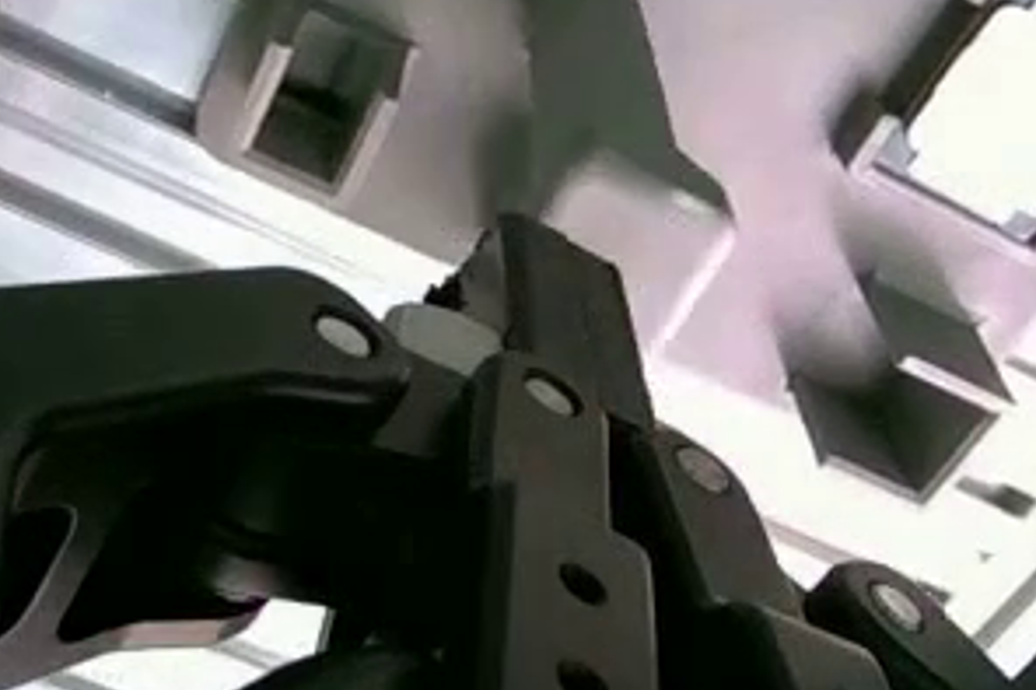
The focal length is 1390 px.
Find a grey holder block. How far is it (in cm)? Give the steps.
Position in the image: (904, 432)
Edge pixels: (843, 469), (957, 317)
Apparent size = √((957 - 843)² + (469 - 317)²) = 190 px
Physical size ≈ 5.0 cm
Distance from the camera = focal length · physical size / apparent size = 1390 · 5.0 / 190 = 36.6 cm
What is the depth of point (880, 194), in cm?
34.6
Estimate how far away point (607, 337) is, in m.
0.15
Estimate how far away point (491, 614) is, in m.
0.09
